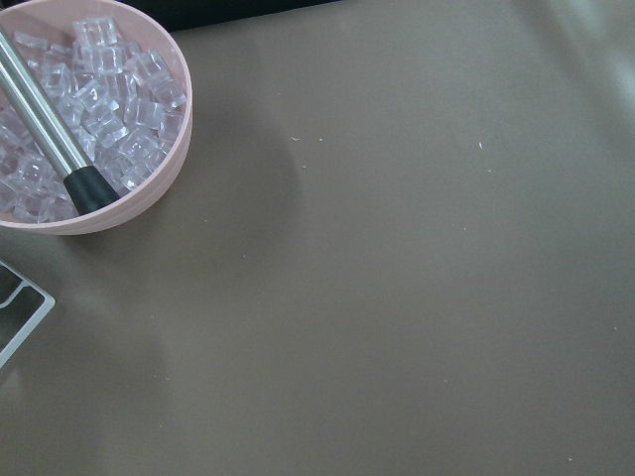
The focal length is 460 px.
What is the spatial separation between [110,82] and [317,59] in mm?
202

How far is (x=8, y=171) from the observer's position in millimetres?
363

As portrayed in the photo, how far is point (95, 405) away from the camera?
36.4 centimetres

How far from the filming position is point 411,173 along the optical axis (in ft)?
1.45

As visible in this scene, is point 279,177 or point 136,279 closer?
point 136,279

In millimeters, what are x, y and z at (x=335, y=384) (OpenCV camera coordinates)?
(15, 118, 378)

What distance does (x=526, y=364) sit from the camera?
391mm

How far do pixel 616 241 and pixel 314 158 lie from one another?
294 mm

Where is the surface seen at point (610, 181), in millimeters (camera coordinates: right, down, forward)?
(285, -57, 449)

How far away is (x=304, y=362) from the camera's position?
1.255ft

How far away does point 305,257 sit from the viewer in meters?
0.41

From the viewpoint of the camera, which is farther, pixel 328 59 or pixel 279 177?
pixel 328 59

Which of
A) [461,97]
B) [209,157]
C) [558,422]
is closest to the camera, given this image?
[558,422]

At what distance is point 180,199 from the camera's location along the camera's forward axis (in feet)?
1.38

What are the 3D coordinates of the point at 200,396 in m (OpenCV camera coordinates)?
(-0.094, 0.125, 0.370)

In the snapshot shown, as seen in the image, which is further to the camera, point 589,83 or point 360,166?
point 589,83

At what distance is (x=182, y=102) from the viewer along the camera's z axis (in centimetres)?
37.0

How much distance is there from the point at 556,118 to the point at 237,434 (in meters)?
0.42

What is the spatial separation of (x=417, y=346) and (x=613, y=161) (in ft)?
0.91

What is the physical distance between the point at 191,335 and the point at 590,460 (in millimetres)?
340

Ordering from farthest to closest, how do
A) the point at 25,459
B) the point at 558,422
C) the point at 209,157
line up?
the point at 209,157, the point at 558,422, the point at 25,459

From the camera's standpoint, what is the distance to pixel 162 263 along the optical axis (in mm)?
402

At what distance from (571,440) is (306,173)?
0.32m
